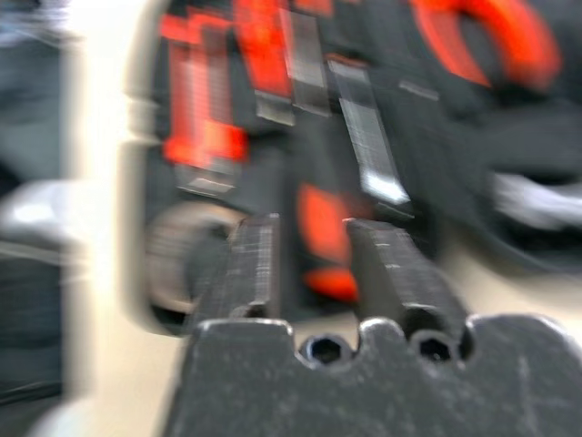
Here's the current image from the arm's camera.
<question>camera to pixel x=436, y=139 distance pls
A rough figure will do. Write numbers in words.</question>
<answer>Sixteen centimetres</answer>
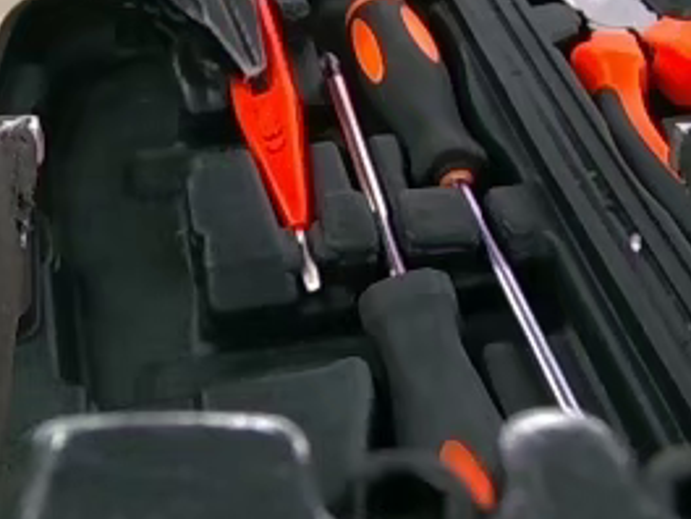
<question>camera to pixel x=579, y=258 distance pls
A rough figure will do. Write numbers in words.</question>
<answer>Twenty-four centimetres</answer>
